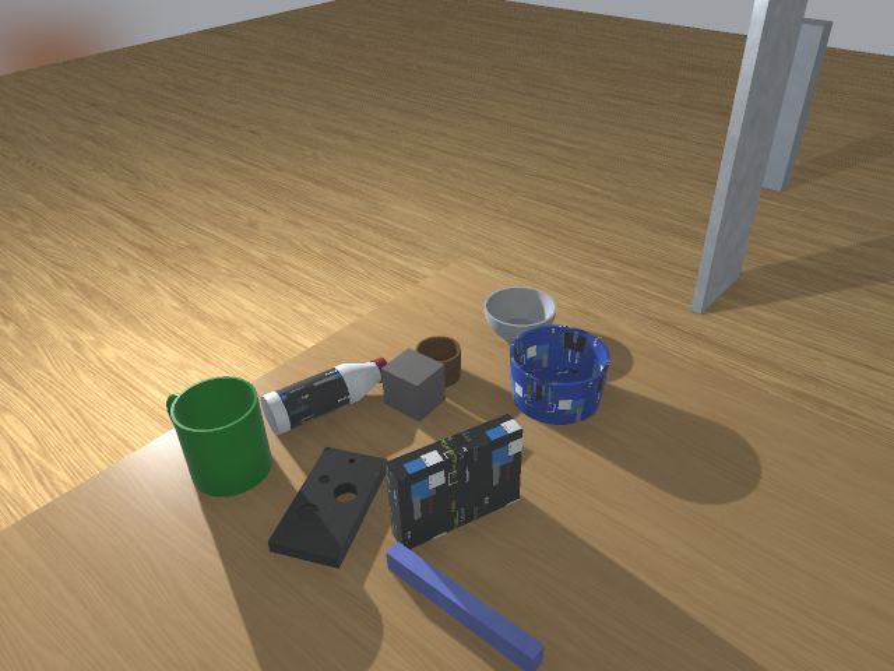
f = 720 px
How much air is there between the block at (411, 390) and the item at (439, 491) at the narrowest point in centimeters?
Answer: 13.5
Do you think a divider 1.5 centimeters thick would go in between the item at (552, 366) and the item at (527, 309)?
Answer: Yes
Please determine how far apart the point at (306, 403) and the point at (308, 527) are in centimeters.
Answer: 16.5
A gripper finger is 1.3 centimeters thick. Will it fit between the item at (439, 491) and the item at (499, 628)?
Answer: No
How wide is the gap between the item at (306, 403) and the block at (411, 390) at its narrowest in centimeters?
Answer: 1.0
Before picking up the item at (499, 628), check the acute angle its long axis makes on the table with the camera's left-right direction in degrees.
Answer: 40
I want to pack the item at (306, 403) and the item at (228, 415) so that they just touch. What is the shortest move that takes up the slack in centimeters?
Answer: 1.6
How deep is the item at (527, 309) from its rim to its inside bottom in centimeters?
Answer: 4.0
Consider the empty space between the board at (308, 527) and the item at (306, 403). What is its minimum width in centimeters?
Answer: 5.0
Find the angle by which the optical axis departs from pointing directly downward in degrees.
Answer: 54
